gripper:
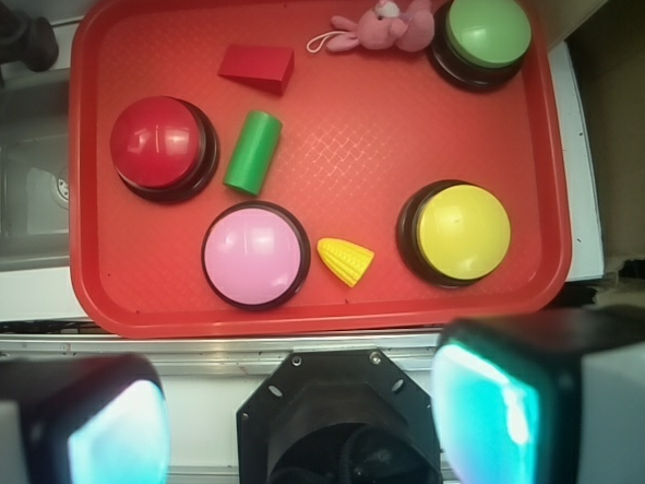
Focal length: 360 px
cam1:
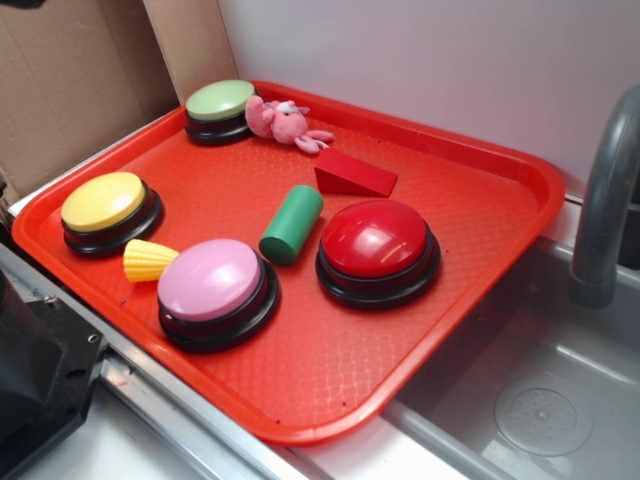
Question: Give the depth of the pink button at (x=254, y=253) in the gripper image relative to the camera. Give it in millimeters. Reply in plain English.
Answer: The camera is separated from the pink button at (x=254, y=253) in the gripper image by 270 mm.

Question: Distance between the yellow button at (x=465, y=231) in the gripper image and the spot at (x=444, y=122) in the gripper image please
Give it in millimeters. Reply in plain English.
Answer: The distance of the yellow button at (x=465, y=231) in the gripper image from the spot at (x=444, y=122) in the gripper image is about 112 mm.

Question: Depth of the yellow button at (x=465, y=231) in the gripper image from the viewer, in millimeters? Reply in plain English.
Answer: The distance from the camera to the yellow button at (x=465, y=231) in the gripper image is 285 mm.

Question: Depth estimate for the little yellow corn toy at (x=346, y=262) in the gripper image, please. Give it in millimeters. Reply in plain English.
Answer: From the lens, the little yellow corn toy at (x=346, y=262) in the gripper image is about 296 mm away.

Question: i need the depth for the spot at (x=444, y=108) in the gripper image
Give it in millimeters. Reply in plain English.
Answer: The camera is separated from the spot at (x=444, y=108) in the gripper image by 335 mm.

